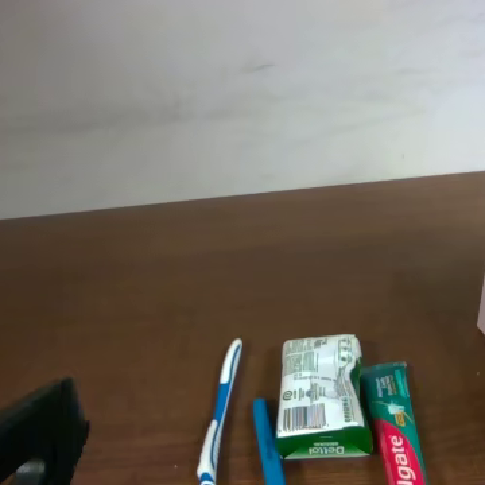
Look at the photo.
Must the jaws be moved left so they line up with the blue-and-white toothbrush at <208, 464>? Yes
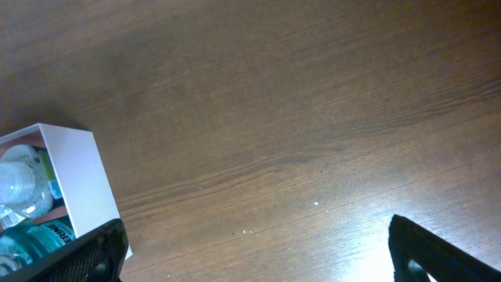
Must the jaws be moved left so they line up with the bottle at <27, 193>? Yes
